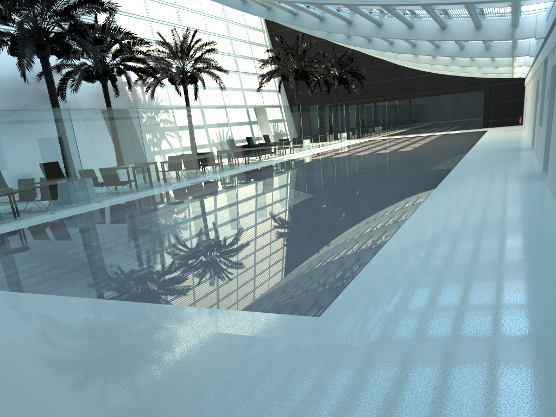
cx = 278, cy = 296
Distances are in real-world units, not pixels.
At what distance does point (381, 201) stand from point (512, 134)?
20.4 metres

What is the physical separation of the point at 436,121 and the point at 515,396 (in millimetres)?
37717

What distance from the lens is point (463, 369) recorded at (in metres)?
3.07

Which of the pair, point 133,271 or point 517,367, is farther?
point 133,271

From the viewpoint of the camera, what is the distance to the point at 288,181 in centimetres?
1485

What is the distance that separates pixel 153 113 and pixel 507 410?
1624 cm

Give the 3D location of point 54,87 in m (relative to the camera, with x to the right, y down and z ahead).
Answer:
(-6.56, -6.12, 13.87)

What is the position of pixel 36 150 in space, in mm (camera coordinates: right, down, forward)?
(-6284, -3790, 12297)

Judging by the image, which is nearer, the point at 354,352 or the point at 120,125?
the point at 354,352

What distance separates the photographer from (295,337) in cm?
383

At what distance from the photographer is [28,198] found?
40.0 feet

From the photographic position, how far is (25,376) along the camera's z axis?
11.8 ft

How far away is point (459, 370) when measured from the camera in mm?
3060

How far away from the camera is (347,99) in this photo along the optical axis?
39544 millimetres

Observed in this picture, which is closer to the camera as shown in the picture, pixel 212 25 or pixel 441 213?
pixel 441 213

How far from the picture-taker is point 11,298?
566 centimetres

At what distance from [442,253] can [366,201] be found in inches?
177

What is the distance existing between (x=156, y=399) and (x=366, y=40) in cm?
2142

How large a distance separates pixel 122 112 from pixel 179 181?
11.1 feet

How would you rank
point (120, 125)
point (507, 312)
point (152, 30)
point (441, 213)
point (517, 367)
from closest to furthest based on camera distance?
point (517, 367) → point (507, 312) → point (441, 213) → point (120, 125) → point (152, 30)

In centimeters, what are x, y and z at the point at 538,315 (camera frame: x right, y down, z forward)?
(205, 15, 373)

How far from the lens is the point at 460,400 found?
2.75 metres

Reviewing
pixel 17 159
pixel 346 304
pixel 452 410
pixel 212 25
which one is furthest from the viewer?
pixel 212 25
